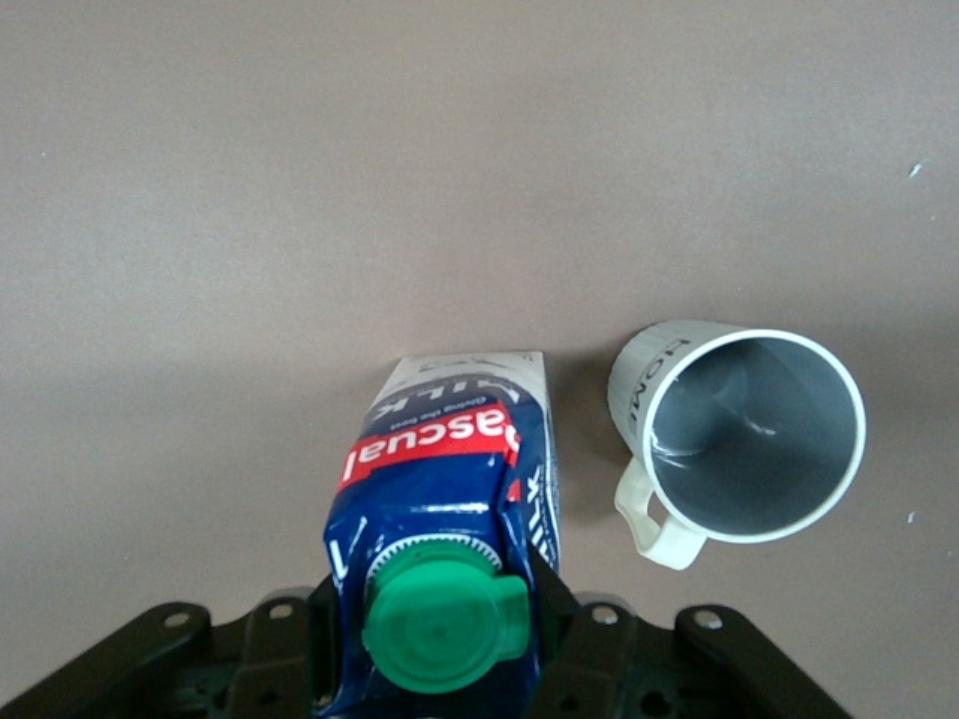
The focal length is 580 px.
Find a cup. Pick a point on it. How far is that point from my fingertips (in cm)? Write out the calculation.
Where the fingertips would meet: pixel (447, 585), depth ≈ 16.4 cm
Cup: pixel (740, 420), depth ≈ 30.1 cm
Forward = object depth - fingertip depth = 30.1 - 16.4 = 13.7 cm
Right of the fingertips ≈ 14.4 cm
Down from the fingertips ≈ -3.4 cm
Total distance = √(forward² + right² + down²) = √(13.7² + 14.4² + (-3.4)²) = 20.2 cm
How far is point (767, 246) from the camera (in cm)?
29.6
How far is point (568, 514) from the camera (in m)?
0.321
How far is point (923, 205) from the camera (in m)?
0.291
